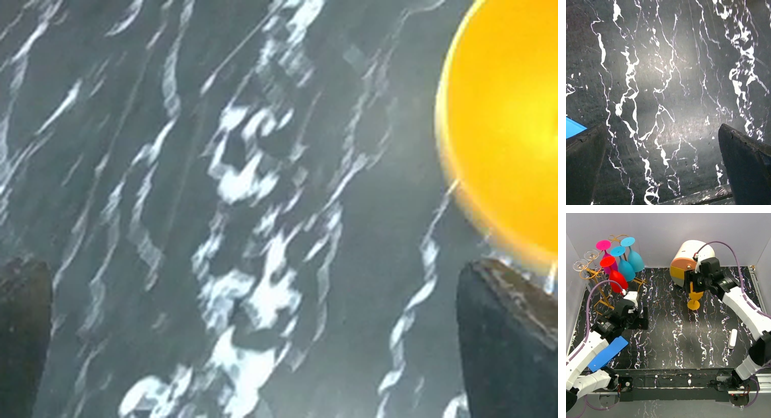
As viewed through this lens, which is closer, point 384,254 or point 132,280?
point 384,254

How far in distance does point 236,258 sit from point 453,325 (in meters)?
0.100

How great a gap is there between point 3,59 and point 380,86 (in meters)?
0.182

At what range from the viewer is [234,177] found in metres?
0.398

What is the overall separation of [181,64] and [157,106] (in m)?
0.023

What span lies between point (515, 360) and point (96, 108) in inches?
12.96

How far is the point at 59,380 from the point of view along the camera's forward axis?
418mm

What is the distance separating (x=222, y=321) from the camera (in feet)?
1.313

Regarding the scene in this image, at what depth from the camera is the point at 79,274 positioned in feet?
1.361

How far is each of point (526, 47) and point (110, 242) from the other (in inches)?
9.53

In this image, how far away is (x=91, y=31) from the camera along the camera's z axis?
412 mm

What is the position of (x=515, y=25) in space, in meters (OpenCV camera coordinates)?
(0.060, -0.046, 0.219)

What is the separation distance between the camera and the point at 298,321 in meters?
0.392

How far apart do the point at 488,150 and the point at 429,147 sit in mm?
158

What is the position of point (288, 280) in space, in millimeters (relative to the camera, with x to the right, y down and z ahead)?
(5, 32, 393)

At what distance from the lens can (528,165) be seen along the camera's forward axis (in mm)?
228

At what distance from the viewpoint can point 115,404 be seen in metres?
0.412

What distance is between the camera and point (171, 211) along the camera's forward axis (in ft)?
1.328

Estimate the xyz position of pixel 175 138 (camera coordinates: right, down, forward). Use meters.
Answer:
(-0.047, -0.032, 0.404)
